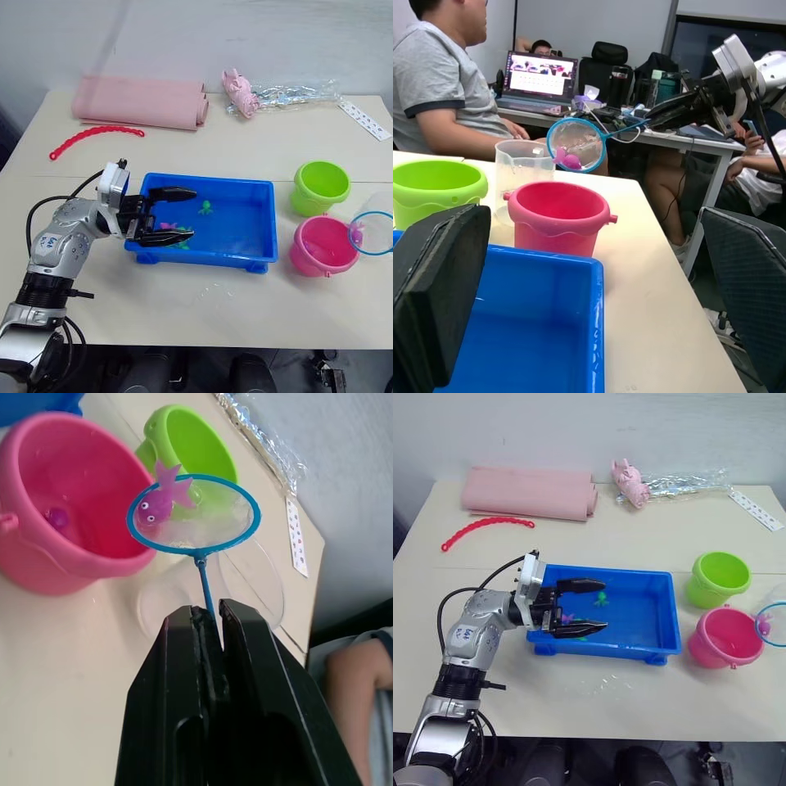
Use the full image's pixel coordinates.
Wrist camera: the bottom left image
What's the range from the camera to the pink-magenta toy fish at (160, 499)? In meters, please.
Approximately 0.196 meters
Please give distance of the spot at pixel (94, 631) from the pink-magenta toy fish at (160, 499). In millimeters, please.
Approximately 139 millimeters
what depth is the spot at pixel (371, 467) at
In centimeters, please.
Approximately 74.7 centimeters
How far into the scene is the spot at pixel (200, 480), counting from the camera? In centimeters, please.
Approximately 20.6 centimeters
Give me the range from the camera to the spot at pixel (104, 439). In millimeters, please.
Approximately 225 millimeters
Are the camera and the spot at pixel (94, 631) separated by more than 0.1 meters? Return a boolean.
True
